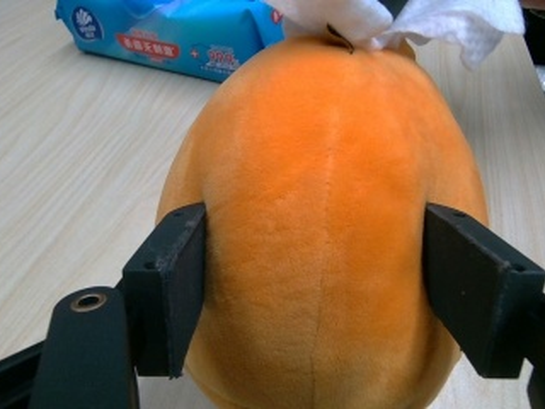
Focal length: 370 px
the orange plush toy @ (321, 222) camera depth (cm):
7.7
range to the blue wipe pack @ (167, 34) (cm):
28.3
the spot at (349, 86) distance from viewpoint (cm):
9.0
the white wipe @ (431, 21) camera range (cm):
11.8
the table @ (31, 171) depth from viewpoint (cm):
24.4
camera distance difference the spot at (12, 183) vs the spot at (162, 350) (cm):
17.0
